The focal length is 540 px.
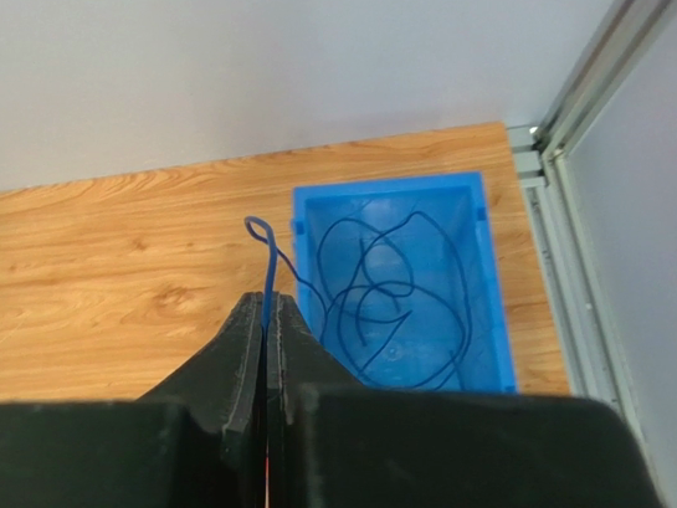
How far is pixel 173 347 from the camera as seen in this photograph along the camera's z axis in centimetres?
52.5

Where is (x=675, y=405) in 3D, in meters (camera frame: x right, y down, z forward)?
(0.272, 0.123, 0.479)

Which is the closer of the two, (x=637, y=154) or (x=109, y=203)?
(x=637, y=154)

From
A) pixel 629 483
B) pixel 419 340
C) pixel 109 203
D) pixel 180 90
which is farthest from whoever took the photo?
pixel 109 203

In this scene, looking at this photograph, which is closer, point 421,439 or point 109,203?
point 421,439

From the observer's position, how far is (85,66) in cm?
40.9

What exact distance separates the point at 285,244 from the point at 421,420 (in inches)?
20.63

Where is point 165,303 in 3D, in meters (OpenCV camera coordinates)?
(-0.180, 0.052, 0.538)

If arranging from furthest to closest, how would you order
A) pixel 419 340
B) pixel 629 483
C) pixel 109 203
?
pixel 109 203
pixel 419 340
pixel 629 483

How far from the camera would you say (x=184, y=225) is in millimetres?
564

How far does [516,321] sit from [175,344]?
12.93 inches

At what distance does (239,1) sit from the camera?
1.226ft

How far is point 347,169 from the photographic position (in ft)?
1.897

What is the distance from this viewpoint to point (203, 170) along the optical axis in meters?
0.583

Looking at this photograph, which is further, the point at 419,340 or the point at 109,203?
the point at 109,203

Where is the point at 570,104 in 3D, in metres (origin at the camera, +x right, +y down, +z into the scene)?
(0.219, -0.143, 0.539)

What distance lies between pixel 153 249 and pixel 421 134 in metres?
0.314

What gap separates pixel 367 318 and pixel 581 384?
0.208 metres

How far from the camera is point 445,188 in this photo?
1.465 feet

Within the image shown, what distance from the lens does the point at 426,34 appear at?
0.441 meters

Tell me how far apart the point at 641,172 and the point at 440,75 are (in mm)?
186

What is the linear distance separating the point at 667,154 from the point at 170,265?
17.75 inches

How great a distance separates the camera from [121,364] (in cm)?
52.0
